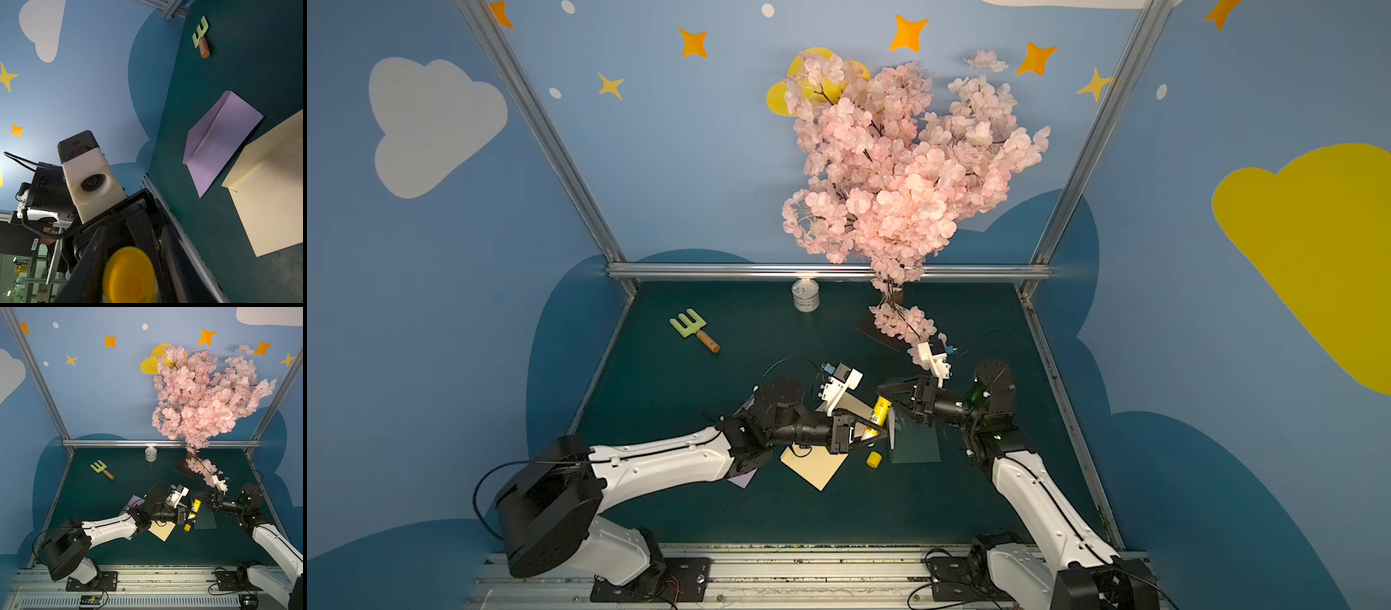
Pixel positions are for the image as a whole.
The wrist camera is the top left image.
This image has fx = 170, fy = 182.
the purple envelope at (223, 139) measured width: 11 centimetres.
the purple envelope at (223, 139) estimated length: 21 centimetres.
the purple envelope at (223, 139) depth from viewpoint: 38 centimetres.
